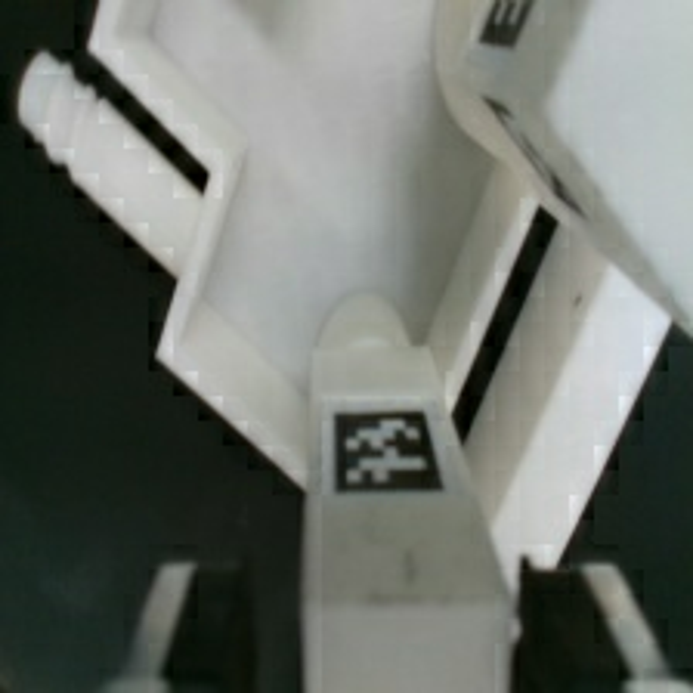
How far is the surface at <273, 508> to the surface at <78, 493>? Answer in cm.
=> 6.4 centimetres
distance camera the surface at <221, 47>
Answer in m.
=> 0.136 metres
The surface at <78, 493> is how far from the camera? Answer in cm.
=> 16.3 centimetres
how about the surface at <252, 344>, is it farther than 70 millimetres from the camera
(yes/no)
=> yes
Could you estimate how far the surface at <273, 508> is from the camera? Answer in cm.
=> 16.7 centimetres
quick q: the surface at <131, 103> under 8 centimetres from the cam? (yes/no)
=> no
